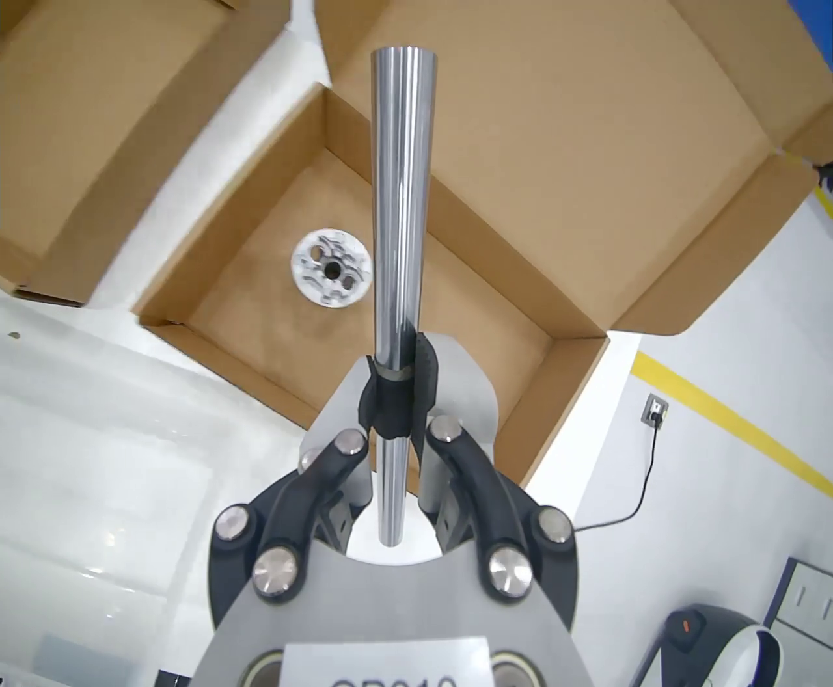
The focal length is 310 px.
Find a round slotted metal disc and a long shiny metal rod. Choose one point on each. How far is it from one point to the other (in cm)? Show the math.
Round slotted metal disc: at (330, 263), depth: about 22.8 cm
Long shiny metal rod: at (403, 75), depth: about 7.3 cm
Gap across the image: about 5.8 cm
Depth gap = 22.8 - 7.3 = 15.5 cm
Total distance = sqrt(gap across the image^2 + depth gap^2) = sqrt(5.8^2 + 15.5^2) = 16.5 cm
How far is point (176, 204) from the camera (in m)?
0.249
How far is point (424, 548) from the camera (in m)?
0.310
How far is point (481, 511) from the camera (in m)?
0.068
